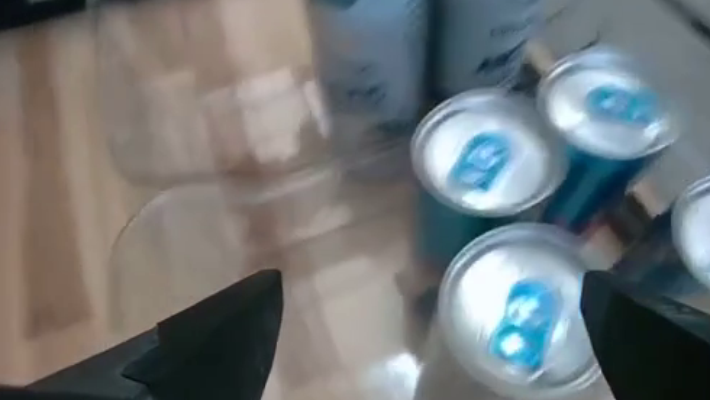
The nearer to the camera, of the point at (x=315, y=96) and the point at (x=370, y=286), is the point at (x=370, y=286).
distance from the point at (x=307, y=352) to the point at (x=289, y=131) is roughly 0.16 m
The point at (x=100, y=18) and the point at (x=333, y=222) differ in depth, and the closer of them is the point at (x=333, y=222).
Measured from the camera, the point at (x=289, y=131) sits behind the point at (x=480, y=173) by 0.19 m.
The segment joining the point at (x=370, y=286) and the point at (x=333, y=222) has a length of 0.05 m.
